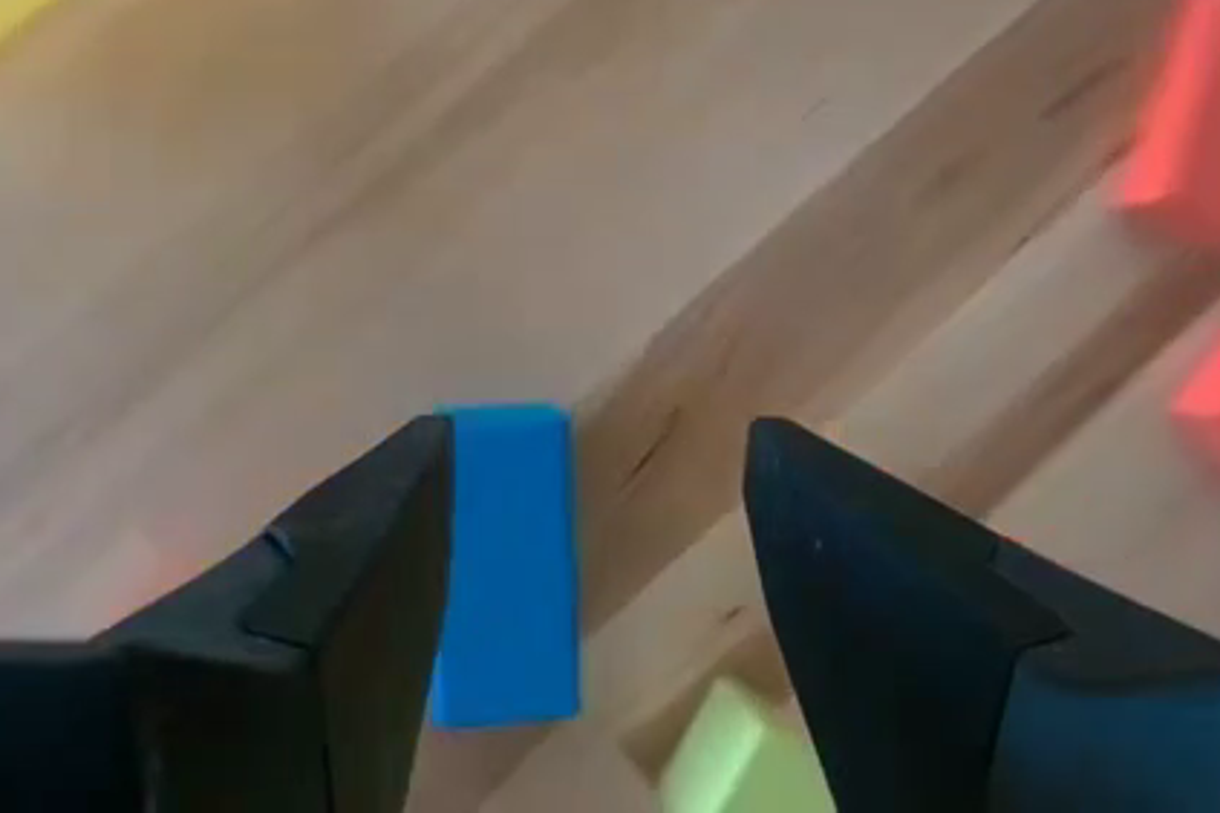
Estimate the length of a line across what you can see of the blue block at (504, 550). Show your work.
Real span ~ 6.4 cm
Edge pixels: (504, 405), (504, 725)
Apparent span = 725 - 405 = 320 px
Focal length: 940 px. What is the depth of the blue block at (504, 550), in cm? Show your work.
Distance from the camera = focal length * real span / apparent span = 940 * 6.4 / 320 = 18.8 cm
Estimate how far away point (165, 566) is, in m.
0.21
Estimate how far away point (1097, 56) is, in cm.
22.8
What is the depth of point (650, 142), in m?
0.22
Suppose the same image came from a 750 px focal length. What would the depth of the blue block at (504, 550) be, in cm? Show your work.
Distance from the camera = focal length * real span / apparent span = 750 * 6.4 / 320 = 15.0 cm
